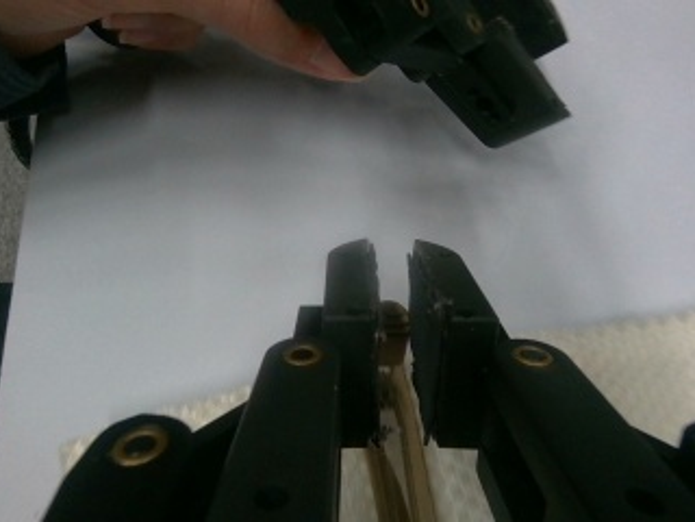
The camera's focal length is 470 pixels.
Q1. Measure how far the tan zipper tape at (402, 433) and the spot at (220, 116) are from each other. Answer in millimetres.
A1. 133 mm

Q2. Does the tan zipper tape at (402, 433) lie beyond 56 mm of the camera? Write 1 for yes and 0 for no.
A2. 1

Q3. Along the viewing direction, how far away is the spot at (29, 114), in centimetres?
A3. 17.5 cm

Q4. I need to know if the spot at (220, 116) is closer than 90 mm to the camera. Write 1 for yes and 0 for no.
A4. 0

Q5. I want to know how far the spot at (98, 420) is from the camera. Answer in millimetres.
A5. 132 mm

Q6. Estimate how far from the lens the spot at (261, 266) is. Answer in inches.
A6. 6.0 in

